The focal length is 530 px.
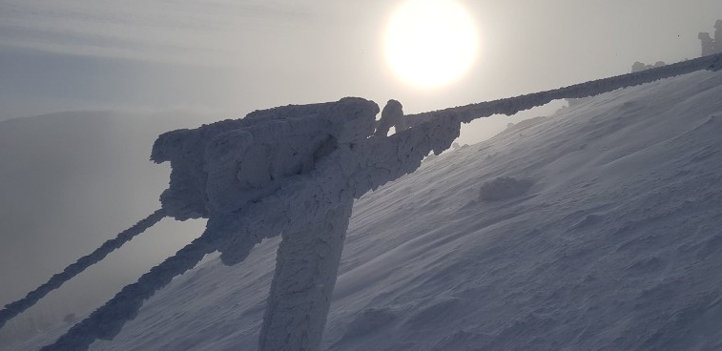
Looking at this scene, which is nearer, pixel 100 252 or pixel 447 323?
pixel 100 252

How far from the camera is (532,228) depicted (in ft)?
17.4

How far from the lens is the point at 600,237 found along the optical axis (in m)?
4.47

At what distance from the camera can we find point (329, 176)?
2.39 metres

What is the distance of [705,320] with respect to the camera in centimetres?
304

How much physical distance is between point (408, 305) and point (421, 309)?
247 millimetres

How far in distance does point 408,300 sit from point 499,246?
1.06 metres

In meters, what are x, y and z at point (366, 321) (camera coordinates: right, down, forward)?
(0.05, 1.35, 4.94)

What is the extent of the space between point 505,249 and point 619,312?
1.75 metres

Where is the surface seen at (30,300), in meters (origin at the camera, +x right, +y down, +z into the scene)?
(-1.61, 0.61, 2.64)

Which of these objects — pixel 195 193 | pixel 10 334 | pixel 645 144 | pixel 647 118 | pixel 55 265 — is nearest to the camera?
pixel 195 193

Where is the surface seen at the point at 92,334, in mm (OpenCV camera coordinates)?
(-812, 480, 1637)

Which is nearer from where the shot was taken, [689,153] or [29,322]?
[689,153]

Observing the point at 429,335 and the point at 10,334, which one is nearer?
the point at 429,335

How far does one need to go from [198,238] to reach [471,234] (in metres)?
4.67

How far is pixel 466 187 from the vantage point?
28.8 ft

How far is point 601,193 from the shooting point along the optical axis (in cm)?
541

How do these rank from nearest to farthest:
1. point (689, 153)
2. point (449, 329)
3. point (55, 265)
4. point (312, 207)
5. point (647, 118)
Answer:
point (312, 207) < point (449, 329) < point (689, 153) < point (647, 118) < point (55, 265)

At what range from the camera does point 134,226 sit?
2999mm

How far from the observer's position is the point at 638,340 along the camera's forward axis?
10.2ft

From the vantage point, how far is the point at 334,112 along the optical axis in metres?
2.56

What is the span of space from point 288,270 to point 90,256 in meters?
1.04

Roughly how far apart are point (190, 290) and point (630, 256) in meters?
9.44
